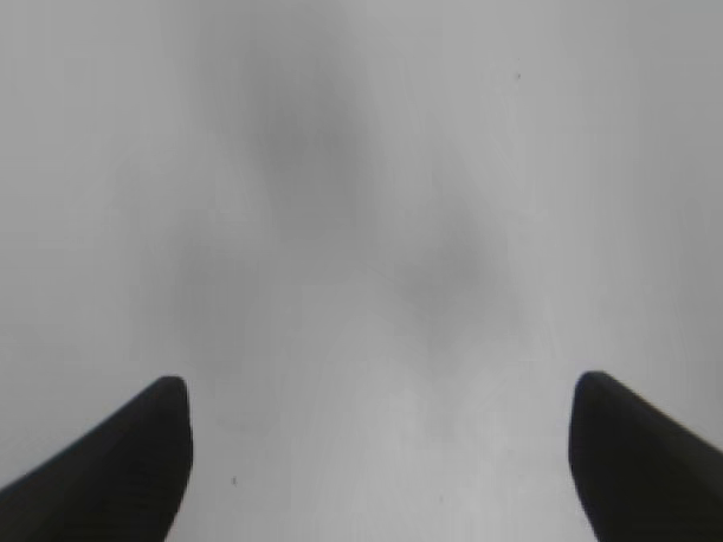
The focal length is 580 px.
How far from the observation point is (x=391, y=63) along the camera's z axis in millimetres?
267

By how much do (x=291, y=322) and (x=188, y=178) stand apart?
8.5cm

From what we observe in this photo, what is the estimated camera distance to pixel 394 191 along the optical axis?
266 millimetres

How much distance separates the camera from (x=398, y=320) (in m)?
0.265

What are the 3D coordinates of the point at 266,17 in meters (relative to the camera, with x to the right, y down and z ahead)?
(-0.045, -0.121, 0.275)

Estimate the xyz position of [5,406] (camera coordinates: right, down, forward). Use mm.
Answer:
(-171, 65, 287)

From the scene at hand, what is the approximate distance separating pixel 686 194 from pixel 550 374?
9.8 cm

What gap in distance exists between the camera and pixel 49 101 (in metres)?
0.287

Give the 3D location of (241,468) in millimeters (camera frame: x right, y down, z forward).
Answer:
(-55, 90, 273)

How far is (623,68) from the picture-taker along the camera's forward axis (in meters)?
0.256

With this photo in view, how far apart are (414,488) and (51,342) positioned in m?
0.184

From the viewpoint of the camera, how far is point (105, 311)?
281mm

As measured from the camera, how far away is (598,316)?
0.838 feet

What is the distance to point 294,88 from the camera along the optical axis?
273 millimetres

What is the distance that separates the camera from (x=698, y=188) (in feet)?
0.828

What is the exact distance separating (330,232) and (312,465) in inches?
4.18

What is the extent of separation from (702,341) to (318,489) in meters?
0.180

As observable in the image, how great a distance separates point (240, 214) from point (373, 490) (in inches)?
5.50
